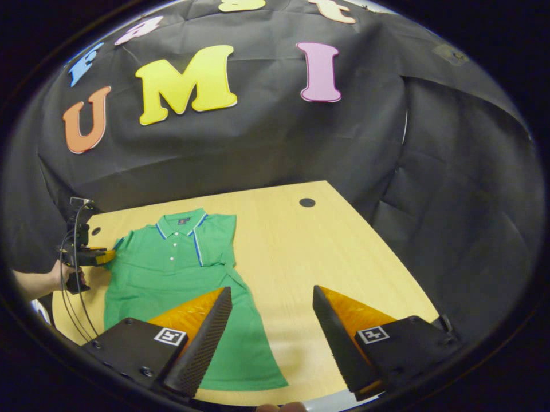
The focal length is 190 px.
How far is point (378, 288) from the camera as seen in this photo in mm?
304

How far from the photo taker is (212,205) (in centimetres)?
61.9

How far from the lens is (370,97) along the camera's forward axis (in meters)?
0.513

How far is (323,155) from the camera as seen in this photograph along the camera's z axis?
0.659 m

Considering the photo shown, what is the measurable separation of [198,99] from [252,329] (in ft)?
2.307

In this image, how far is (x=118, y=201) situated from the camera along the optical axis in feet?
1.878

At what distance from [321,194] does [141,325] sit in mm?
661

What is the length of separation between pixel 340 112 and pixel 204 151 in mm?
510

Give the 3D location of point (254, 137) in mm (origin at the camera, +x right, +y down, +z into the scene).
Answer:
(-68, -263, 572)

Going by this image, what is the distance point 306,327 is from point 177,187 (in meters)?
0.655

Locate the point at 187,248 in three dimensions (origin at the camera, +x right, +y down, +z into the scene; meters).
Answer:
(-0.232, 0.127, 0.433)

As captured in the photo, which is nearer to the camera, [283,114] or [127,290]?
[127,290]

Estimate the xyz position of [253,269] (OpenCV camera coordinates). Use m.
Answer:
(-0.047, 0.160, 0.380)

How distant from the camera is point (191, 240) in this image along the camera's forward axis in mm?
463

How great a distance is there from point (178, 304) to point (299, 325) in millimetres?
247

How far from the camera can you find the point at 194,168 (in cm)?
59.7

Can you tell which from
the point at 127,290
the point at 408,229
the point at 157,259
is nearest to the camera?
the point at 127,290

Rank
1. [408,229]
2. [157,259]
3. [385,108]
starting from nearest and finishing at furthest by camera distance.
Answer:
[157,259]
[385,108]
[408,229]

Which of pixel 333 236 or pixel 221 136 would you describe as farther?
pixel 221 136

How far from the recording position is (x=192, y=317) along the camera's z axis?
85 mm

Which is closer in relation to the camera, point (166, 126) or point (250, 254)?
point (250, 254)

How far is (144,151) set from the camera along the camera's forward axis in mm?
506

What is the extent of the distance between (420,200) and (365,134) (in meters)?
0.405
